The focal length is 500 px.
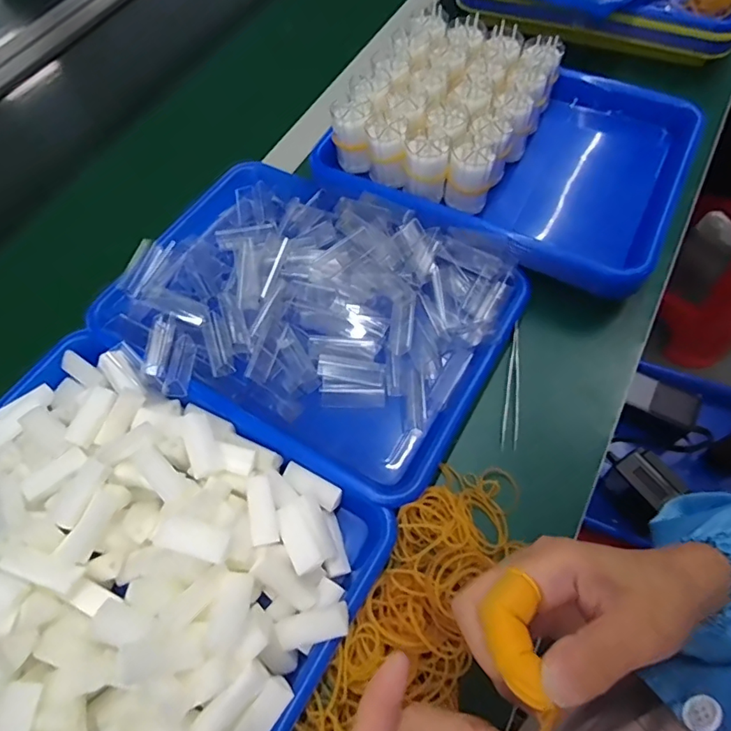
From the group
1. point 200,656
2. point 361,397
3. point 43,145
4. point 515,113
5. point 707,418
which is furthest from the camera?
point 43,145

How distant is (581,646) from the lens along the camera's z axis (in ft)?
0.69

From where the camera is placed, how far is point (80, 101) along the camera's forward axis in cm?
153.8

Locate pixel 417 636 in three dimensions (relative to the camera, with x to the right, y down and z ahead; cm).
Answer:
(3.2, 16.8, 31.2)

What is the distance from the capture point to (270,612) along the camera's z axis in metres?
0.33

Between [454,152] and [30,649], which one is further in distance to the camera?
[454,152]

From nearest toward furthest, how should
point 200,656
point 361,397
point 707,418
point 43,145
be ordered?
point 200,656 → point 361,397 → point 707,418 → point 43,145

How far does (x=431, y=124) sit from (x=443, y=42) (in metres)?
0.13

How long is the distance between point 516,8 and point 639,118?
233 mm

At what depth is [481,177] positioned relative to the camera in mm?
442

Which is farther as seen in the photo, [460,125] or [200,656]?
[460,125]

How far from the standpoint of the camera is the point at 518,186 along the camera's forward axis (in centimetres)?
51.7

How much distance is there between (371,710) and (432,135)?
0.43m

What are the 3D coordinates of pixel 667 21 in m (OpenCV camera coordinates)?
(0.349, -0.397, 0.580)

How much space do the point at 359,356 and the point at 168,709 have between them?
26.8cm

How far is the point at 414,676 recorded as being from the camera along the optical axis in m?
0.31

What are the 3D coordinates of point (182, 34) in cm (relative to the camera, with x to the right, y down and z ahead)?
(-57.3, -103.8, 157.7)

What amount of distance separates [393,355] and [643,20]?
527 mm

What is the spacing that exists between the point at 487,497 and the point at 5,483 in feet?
1.14

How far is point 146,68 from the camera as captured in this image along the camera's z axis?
1.58m

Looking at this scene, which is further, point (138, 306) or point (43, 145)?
point (43, 145)

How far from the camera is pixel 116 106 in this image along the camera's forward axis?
62.30 inches

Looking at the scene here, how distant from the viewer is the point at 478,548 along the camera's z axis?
13.56 inches
